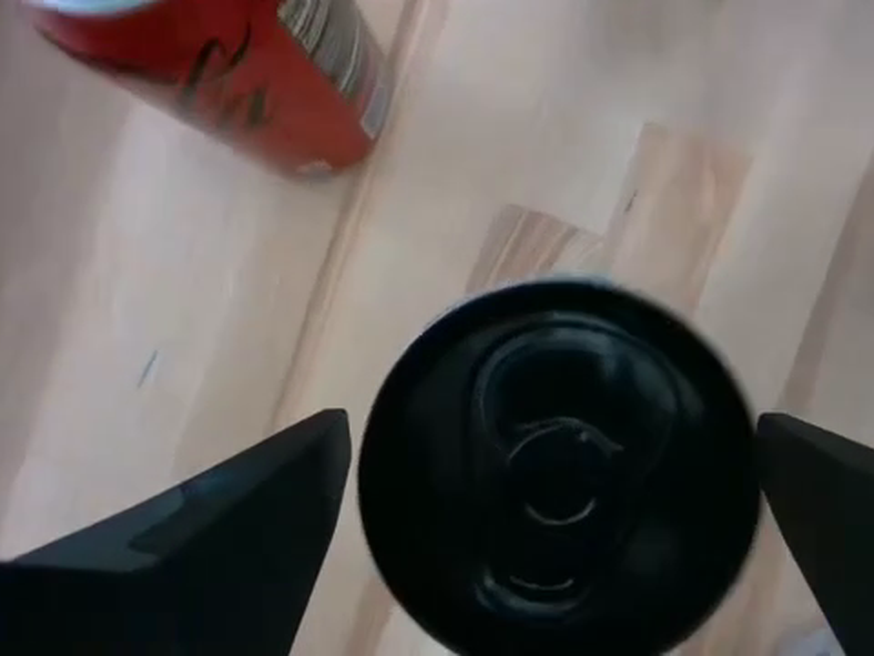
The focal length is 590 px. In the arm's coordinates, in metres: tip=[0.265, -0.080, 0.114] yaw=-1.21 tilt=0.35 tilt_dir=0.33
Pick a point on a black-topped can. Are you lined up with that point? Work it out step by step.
Black-topped can: pixel (559, 463)
Where the gripper would land: (554, 436)
Error right in the picture ~ -0.001 m
Error up in the picture ~ -0.003 m
Picture right, in the arm's axes = (cos(yaw), sin(yaw)) = (cos(-1.21), sin(-1.21)) = (0.353, -0.936)
Picture up, in the arm's axes = (-sin(yaw), cos(yaw)) = (0.936, 0.353)
Move = error right * picture right + error up * picture up = -0.001 * (0.353, -0.936) + (-0.003) * (0.936, 0.353) = (-0.003, 0.000) m
New position = tip + move = (0.265, -0.080) + (-0.003, 0.000) = (0.262, -0.080) m
Distance to move = sqrt((-0.003)**2 + 0.000**2) = 0.003 m
Lined up (within 0.02 m)? 0.003 < 0.02, so yes
